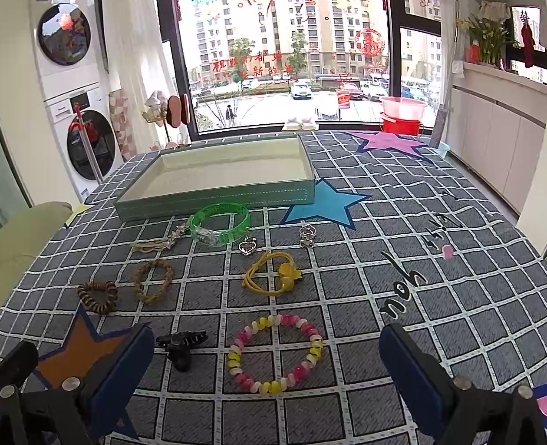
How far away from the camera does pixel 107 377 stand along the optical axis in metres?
0.061

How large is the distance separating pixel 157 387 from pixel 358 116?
7.702ft

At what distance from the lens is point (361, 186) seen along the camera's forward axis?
38.7cm

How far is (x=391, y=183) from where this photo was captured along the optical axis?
388 mm

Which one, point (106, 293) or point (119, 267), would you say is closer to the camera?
point (106, 293)

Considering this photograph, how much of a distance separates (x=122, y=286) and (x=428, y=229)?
0.363m

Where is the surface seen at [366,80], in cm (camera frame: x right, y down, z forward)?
(77.4, -119.9, 191.2)

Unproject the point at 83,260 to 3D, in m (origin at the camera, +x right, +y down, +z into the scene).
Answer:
(-0.260, 0.045, 0.296)

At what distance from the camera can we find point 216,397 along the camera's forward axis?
0.505ft

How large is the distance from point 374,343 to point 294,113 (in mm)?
2205

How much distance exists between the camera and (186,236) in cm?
31.7

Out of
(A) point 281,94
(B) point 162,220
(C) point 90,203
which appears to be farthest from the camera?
(A) point 281,94

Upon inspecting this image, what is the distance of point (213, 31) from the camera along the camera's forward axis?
5.653ft

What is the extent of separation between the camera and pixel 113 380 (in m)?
0.063

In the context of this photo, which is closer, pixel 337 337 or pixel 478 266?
pixel 337 337

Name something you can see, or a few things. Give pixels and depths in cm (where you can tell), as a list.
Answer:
- empty pale green tray (229, 166): 47.7 cm
- yellow hair tie (273, 277)
- black hair clip (182, 343): 17.7 cm

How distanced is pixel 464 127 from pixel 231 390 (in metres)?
2.262

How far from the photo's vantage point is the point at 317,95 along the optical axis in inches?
79.94
